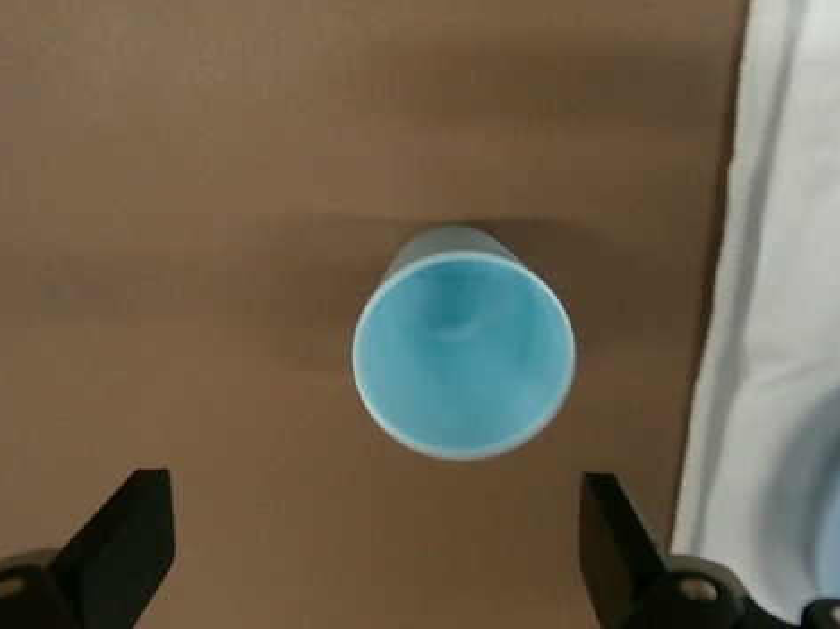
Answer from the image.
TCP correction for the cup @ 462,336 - right 3.0 centimetres, then up 0.9 centimetres
